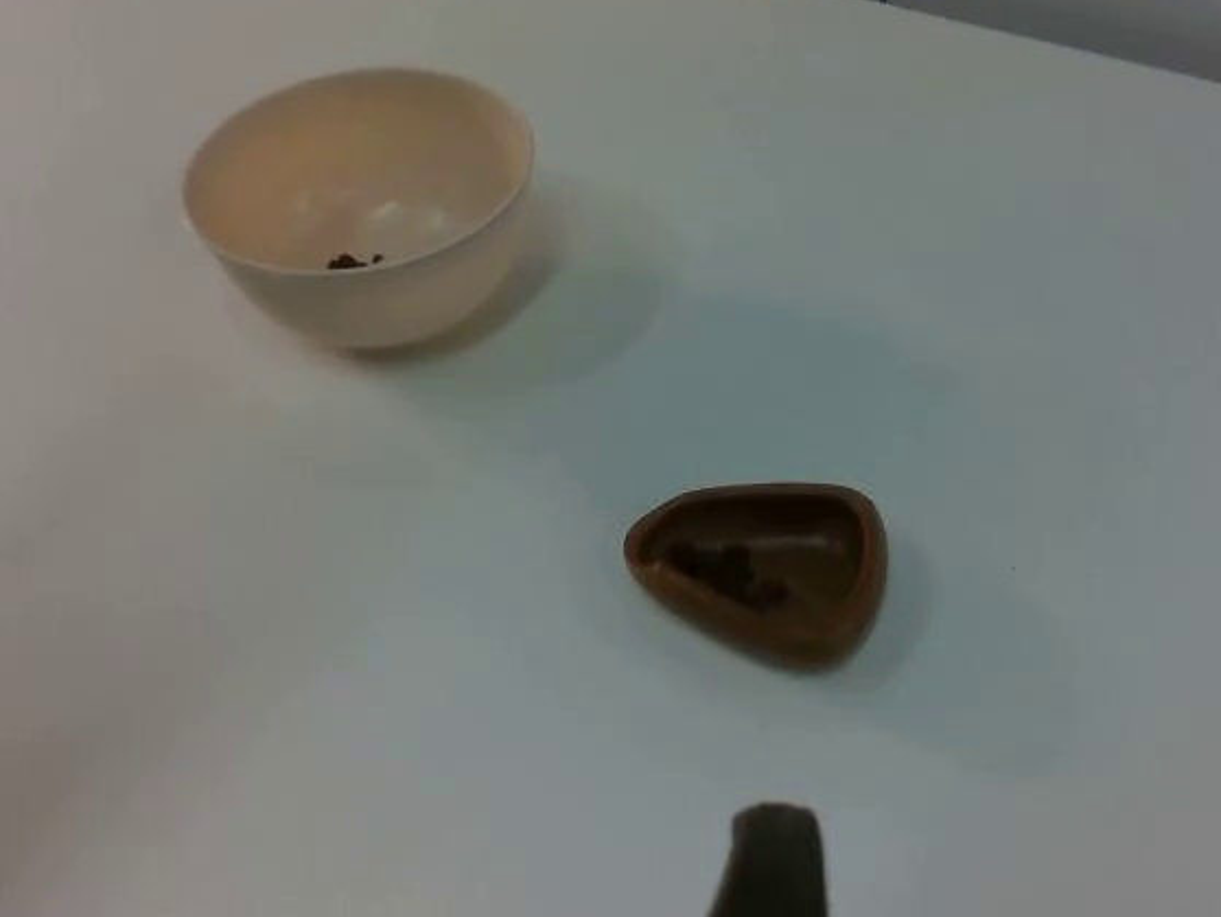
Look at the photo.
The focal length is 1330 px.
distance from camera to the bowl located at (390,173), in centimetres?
62.6 cm
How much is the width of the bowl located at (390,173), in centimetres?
13.6 cm
